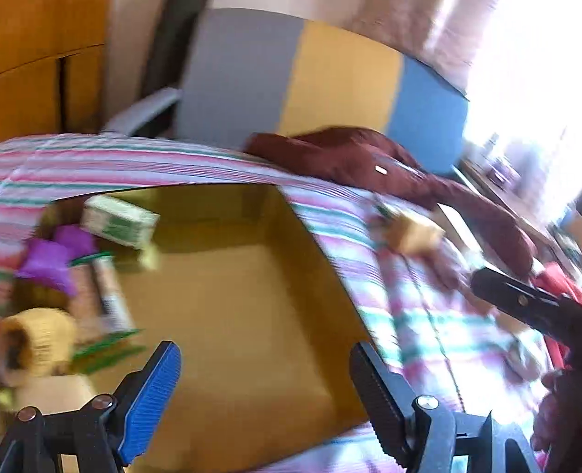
Between the snack bar at pixel [105, 296] and the yellow roll at pixel [36, 342], which is further from where the shot was taken?
Answer:
snack bar
Tell me which of the purple pouch at pixel [50, 259] and the gold tray at pixel [253, 314] is more distant from the lens.
Answer:
gold tray
Can you tell how far the green-white box at pixel [119, 222] is from the camera in inches? Leave out the unit.
Answer:
9.9
Is the distance from the camera to the spot at pixel [69, 336] smaller than the distance from the camera to the spot at pixel [176, 200]?
Answer:
yes
How far off is the spot at pixel [348, 405] from whoever took this picture in inches? Leave out the unit.
Answer:
8.3
Is the spot at pixel [402, 168] nearer than 10 in to the camera or not?
Answer:
no
What's the depth to the spot at pixel [382, 472] in inches? Leave out the unit.
Answer:
6.4
